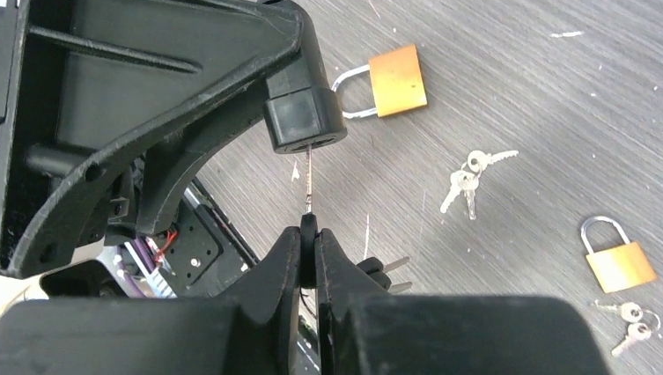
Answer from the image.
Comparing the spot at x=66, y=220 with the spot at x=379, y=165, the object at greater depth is the spot at x=379, y=165.
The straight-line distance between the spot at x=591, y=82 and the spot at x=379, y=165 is 198 mm.
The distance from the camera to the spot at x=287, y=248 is 115 mm.
